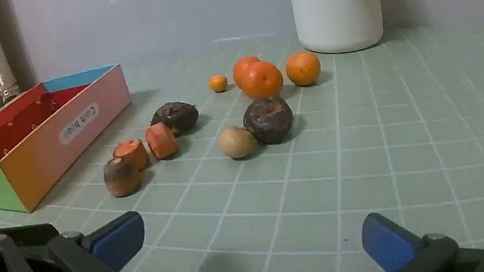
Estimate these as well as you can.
> Exceeds 5.4 cm in width: the pale round fruit located at column 235, row 141? Answer in JSON.
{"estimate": false}
> Looking at this photo, what's the depth of the pale round fruit located at column 235, row 141? Measure in cm. Answer in JSON.
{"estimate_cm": 25.3}
> What distance is the colourful cardboard box located at column 7, row 164 from the camera at? Measure in cm. Answer in JSON.
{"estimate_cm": 23.2}
